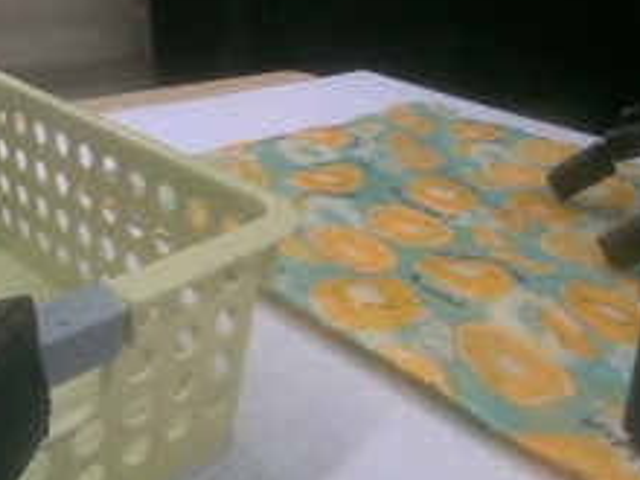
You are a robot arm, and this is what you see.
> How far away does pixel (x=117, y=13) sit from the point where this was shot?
174.1 cm
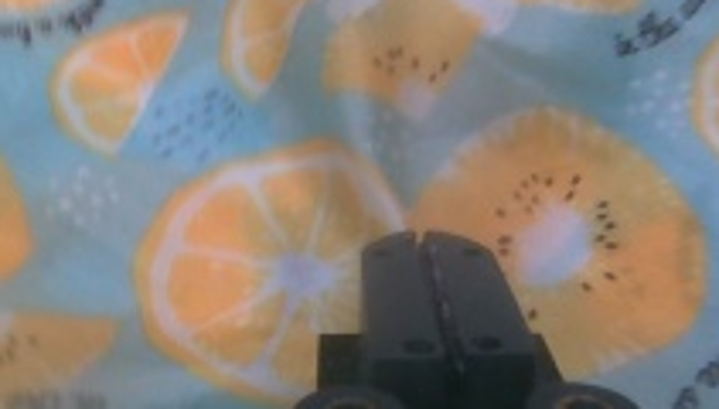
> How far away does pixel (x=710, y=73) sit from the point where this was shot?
14.0 cm
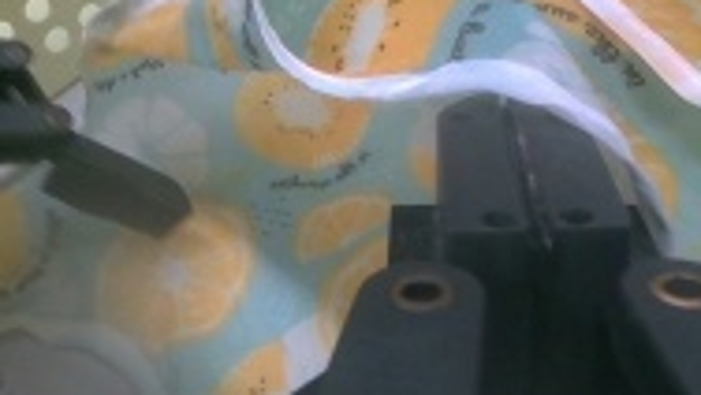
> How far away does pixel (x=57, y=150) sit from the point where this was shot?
23.7 cm
